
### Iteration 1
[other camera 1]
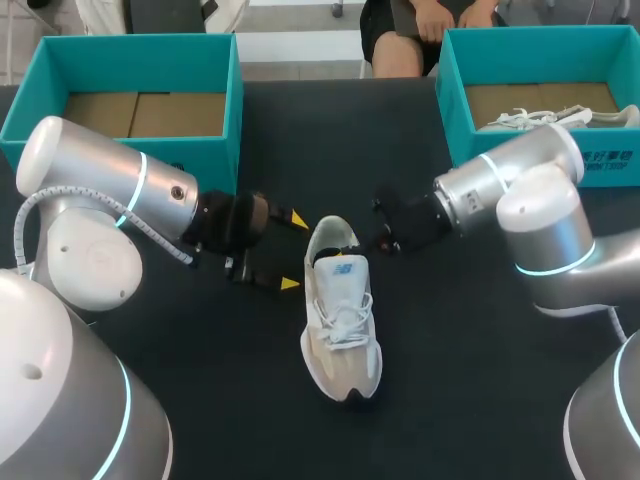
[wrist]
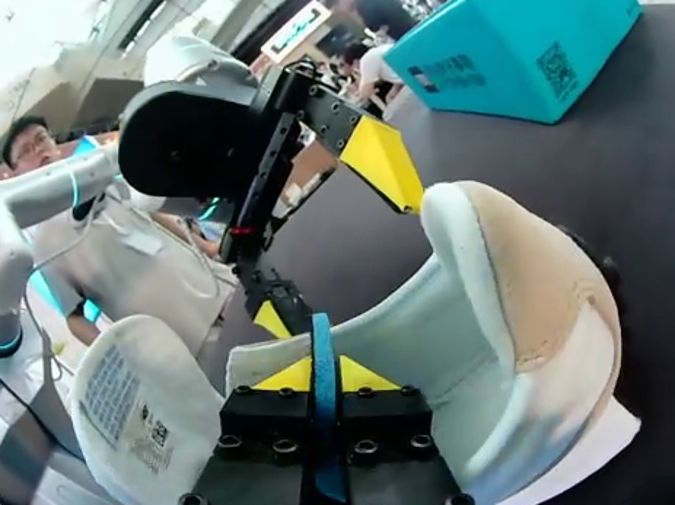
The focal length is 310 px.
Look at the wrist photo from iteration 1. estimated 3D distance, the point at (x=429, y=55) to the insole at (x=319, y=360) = 39.2 cm

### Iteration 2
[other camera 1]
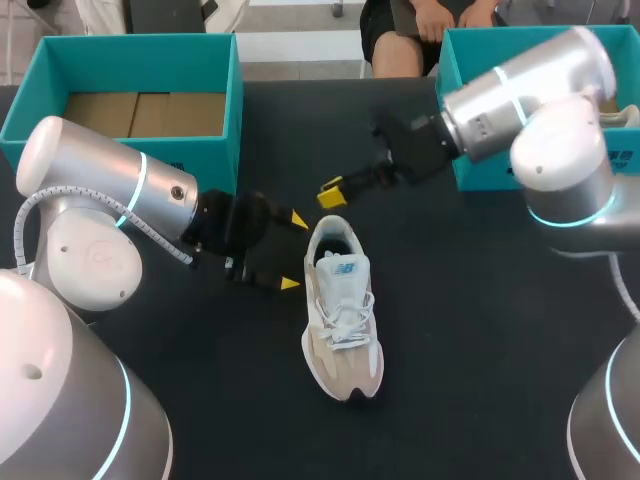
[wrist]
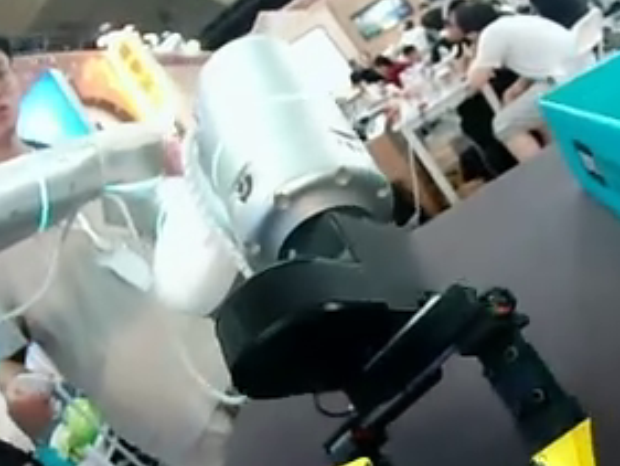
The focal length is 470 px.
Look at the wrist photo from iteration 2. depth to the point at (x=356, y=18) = 641.3 cm
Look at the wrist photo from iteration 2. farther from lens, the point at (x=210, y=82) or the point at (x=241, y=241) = the point at (x=210, y=82)
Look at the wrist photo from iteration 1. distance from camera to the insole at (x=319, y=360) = 10.1 cm
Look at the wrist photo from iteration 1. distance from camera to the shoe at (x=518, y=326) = 5.4 cm
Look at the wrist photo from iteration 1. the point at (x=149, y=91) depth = 12.5 cm
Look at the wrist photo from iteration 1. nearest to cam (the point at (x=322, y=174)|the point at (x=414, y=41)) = the point at (x=414, y=41)
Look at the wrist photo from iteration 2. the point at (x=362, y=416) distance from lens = 22.9 cm
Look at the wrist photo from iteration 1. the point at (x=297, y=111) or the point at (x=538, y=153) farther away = the point at (x=538, y=153)
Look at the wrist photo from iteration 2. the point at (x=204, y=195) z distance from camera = 32.4 cm
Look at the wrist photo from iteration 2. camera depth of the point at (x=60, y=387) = 177.3 cm
